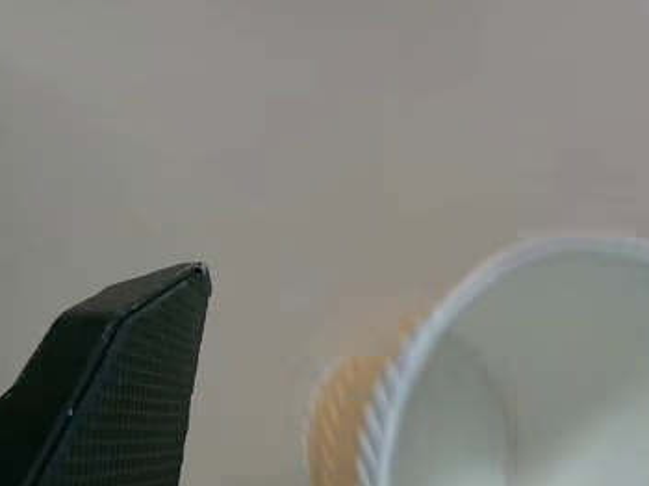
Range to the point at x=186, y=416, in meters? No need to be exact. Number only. 0.09
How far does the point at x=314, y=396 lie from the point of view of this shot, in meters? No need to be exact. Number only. 0.18
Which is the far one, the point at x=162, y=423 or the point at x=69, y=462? point at x=162, y=423
